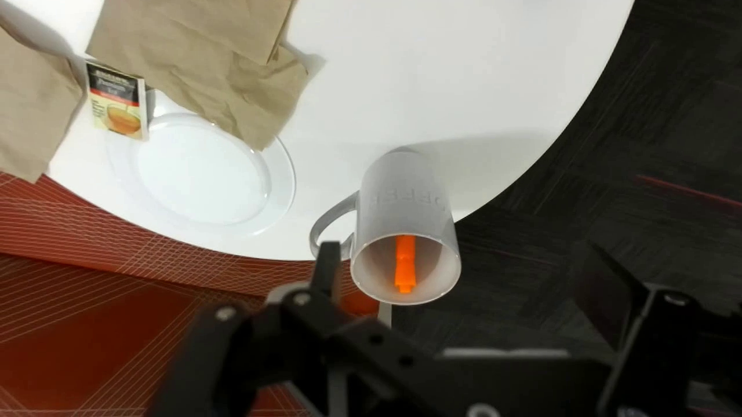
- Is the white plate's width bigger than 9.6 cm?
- Yes
